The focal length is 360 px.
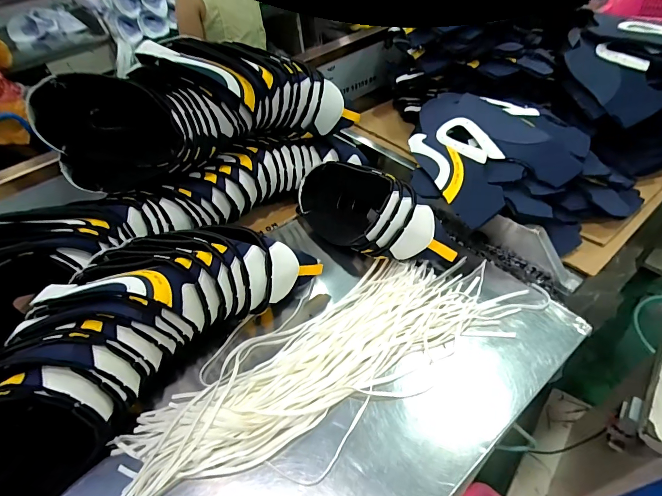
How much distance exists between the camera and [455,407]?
458 millimetres

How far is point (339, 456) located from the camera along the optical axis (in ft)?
1.399

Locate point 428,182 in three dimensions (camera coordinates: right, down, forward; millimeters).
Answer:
(168, -113, 623)

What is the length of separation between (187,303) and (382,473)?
316mm

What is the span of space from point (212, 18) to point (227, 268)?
1510 millimetres

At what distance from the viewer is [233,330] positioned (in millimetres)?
557

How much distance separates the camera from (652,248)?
126.9cm

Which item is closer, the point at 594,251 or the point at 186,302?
the point at 186,302

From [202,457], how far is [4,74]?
224.1 centimetres

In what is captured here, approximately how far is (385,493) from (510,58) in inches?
30.29

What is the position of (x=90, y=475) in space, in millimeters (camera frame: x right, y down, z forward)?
(-295, 279, 440)

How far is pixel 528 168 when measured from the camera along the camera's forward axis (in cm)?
57.3

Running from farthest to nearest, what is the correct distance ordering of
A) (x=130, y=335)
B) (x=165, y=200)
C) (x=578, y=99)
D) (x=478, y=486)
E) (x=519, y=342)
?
1. (x=478, y=486)
2. (x=578, y=99)
3. (x=165, y=200)
4. (x=519, y=342)
5. (x=130, y=335)

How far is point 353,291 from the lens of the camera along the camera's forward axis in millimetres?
583

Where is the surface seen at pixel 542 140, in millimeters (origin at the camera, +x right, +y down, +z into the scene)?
(349, -178, 593)

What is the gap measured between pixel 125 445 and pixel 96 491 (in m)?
0.055

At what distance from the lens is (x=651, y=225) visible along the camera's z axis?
1208mm

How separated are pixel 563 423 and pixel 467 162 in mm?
937

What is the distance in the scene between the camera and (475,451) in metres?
0.418

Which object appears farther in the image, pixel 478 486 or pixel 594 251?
pixel 478 486

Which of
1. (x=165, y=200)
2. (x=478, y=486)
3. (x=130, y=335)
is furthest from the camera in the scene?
(x=478, y=486)

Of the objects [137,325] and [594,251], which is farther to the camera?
[594,251]

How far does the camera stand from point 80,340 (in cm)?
43.6
